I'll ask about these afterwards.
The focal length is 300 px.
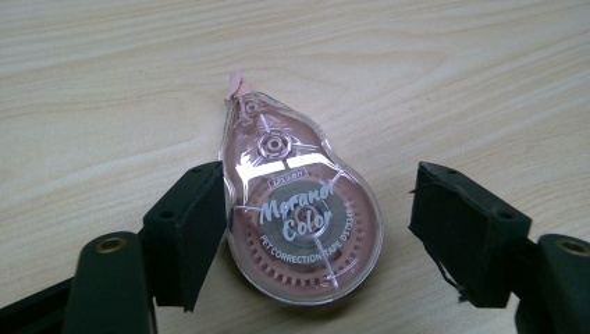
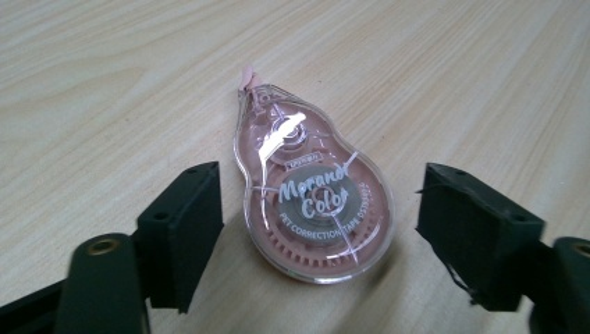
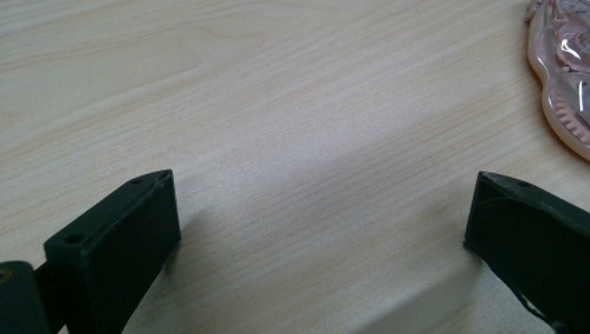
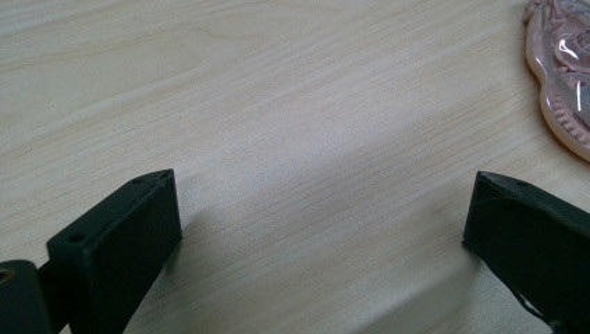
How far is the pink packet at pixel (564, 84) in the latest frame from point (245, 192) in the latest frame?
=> 12.4 cm.
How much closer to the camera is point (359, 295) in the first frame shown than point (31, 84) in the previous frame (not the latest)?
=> 2.5 cm.
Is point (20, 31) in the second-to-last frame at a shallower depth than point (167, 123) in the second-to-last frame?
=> Nope.
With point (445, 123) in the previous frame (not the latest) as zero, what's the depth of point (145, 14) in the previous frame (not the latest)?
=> 3.1 cm.
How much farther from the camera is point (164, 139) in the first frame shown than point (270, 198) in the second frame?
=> 2.1 cm.
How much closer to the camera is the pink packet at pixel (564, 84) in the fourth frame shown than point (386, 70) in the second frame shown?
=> 4.7 cm.
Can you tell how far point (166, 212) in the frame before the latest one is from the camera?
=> 7.9 cm.
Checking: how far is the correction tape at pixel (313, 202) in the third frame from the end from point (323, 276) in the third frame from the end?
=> 2.4 cm.
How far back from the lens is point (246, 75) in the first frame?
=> 14.4 cm.
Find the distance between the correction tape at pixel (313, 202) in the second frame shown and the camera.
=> 10.0 cm.
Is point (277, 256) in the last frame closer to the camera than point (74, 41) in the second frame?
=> Yep.
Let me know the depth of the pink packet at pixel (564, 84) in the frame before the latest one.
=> 11.2 cm.
